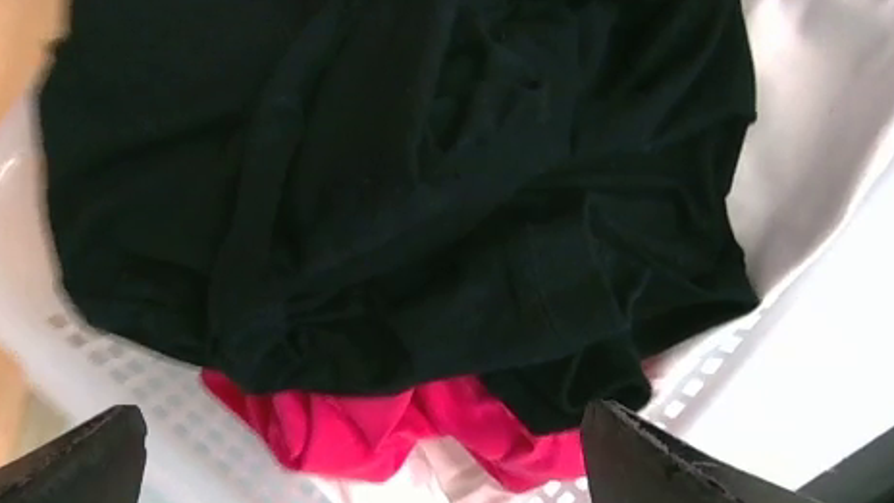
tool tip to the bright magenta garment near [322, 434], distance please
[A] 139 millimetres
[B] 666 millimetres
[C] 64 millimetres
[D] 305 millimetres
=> A
